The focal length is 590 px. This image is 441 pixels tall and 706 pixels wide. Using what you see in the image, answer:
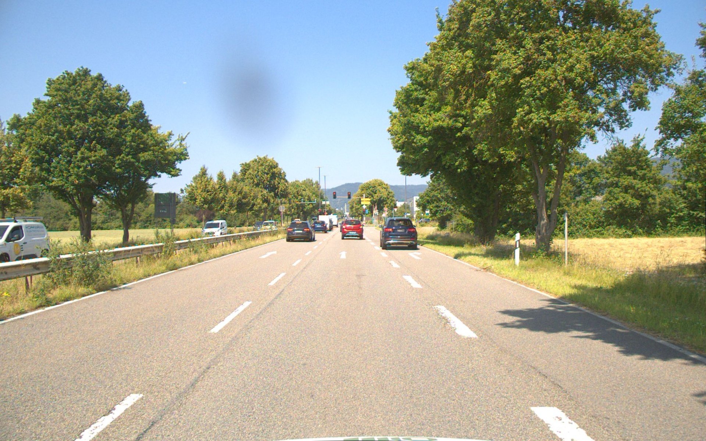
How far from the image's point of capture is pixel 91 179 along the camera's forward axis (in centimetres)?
4328

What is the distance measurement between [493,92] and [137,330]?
1428 cm

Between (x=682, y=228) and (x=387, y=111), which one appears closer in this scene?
(x=387, y=111)

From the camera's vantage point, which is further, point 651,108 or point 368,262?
point 368,262

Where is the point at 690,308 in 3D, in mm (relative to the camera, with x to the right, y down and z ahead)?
(5889, 1543, 10541)

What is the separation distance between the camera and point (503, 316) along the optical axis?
9664 mm

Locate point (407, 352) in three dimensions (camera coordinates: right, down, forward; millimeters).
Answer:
(563, 1505, 6905)

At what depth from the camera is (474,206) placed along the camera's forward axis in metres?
33.5

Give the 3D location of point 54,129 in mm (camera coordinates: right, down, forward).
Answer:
(-21696, -5917, 42396)

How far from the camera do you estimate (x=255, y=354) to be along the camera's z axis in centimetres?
672

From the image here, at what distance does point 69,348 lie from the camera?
717 cm

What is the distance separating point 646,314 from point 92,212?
47490mm

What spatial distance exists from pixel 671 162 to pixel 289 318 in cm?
1719

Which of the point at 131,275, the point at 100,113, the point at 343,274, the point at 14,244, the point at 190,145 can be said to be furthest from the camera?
the point at 190,145

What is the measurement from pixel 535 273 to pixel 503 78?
5585mm

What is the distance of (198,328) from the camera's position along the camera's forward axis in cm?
839

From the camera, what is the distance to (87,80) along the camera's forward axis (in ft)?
150

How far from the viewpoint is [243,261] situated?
70.8 ft

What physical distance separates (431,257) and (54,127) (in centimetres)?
3136

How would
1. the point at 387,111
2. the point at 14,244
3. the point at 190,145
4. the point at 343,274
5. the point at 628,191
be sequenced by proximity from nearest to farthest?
1. the point at 343,274
2. the point at 14,244
3. the point at 387,111
4. the point at 190,145
5. the point at 628,191

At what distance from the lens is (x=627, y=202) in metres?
64.6

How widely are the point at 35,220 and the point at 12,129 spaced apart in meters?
25.4

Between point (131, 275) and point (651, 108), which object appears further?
point (651, 108)
